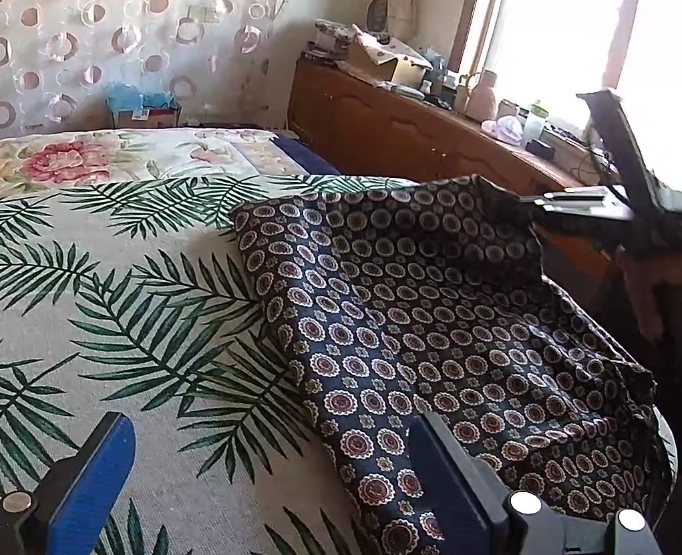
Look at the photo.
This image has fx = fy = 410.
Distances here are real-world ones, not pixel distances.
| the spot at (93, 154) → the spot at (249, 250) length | 0.980 m |
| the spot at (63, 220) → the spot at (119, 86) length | 1.701 m |
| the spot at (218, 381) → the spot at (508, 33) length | 1.980 m |
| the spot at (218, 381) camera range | 0.195 m |
